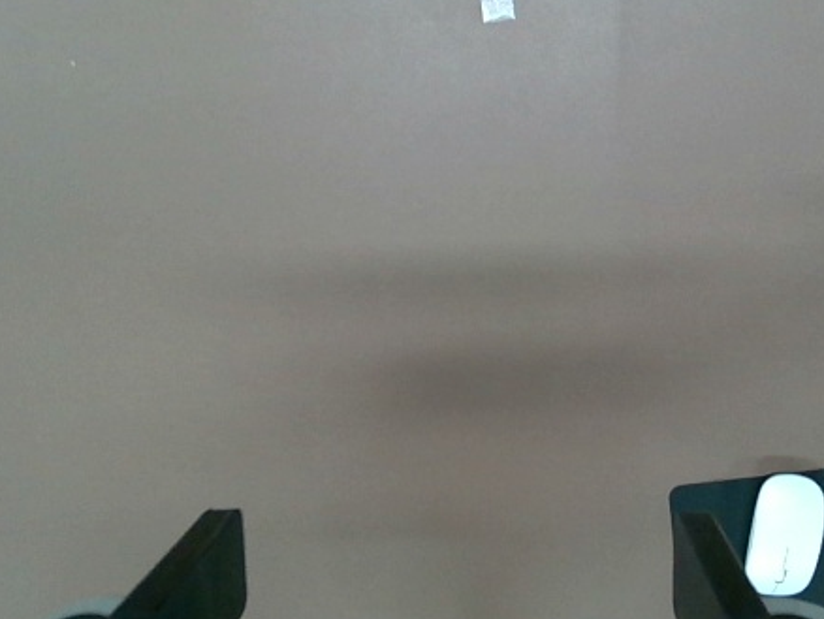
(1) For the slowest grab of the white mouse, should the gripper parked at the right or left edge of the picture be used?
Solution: Left.
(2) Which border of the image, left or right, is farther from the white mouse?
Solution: Left.
